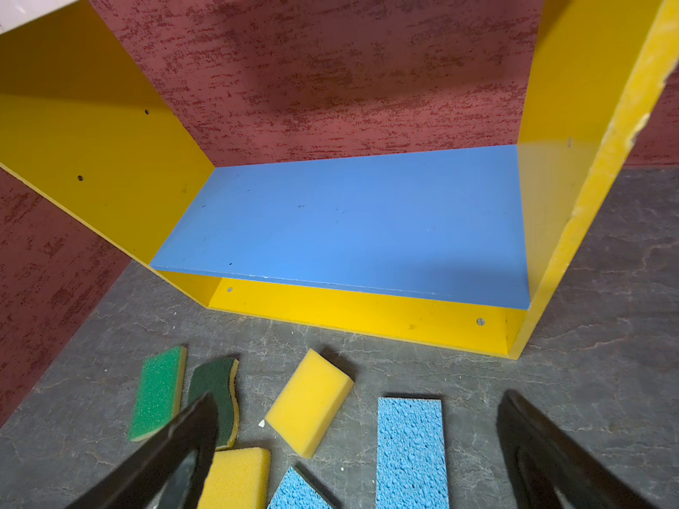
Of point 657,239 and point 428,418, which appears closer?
point 428,418

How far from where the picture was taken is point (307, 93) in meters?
0.55

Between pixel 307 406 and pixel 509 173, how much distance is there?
35.6cm

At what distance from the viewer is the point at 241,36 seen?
503mm

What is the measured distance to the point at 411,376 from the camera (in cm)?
37.3

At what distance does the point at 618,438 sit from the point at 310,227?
0.39 m

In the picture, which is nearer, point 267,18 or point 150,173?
point 150,173

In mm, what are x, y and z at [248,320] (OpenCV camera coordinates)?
(-157, 105, 504)

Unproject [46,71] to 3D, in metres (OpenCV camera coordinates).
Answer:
(-0.319, -0.186, 0.322)

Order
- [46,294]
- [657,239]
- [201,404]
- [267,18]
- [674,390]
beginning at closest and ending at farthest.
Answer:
[201,404]
[674,390]
[657,239]
[267,18]
[46,294]

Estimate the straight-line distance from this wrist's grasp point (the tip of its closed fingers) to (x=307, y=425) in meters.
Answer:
0.30

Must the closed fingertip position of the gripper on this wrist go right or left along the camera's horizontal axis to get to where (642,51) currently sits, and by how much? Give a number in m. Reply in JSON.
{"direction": "right", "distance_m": 0.099}

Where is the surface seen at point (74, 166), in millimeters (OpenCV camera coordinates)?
(-312, -97, 350)

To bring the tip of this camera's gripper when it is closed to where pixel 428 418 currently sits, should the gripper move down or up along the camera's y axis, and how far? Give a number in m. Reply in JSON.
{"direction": "down", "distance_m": 0.128}

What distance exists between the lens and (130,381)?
0.51m

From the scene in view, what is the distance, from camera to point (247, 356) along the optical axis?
465 millimetres

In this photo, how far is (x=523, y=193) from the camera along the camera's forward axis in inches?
11.07

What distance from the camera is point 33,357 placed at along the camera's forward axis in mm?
629

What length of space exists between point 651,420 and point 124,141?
2.242 ft

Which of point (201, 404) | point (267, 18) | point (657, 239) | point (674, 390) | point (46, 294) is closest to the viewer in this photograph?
point (201, 404)

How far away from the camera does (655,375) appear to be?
293 millimetres

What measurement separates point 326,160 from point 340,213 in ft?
0.37

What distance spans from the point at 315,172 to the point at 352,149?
22.2 cm

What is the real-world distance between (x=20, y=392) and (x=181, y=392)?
43.7cm

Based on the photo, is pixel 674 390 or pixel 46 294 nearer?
pixel 674 390

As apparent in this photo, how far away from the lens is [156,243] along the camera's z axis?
44.5cm

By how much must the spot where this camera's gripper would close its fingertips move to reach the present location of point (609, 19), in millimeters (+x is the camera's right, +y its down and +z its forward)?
(110, -143, 19)
